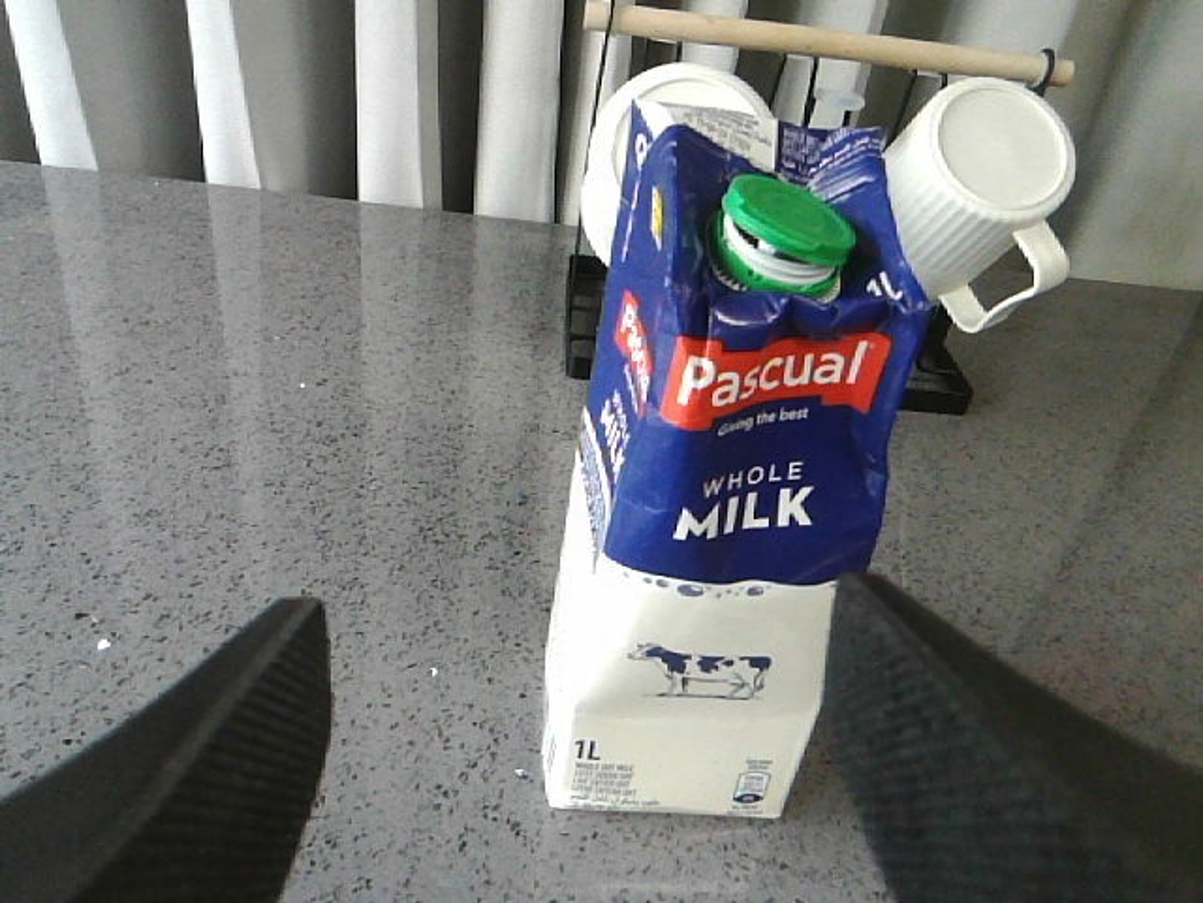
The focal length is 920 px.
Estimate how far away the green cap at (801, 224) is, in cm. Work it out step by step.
True span ≈ 2.9 cm
Opposite edges: (730, 184), (849, 252)
Apparent span = √((849 - 730)² + (252 - 184)²) = 137 px
Distance from the camera = focal length × true span / apparent span = 920 × 2.9 / 137 = 19.5 cm
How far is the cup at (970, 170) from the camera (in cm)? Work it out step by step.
True span ≈ 9.9 cm
Opposite edges: (928, 103), (1046, 289)
Apparent span = √((1046 - 928)² + (289 - 103)²) = 220 px
Distance from the camera = focal length × true span / apparent span = 920 × 9.9 / 220 = 41.4 cm
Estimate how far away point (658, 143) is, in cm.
21.4
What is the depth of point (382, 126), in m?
0.644
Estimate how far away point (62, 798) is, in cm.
7.1
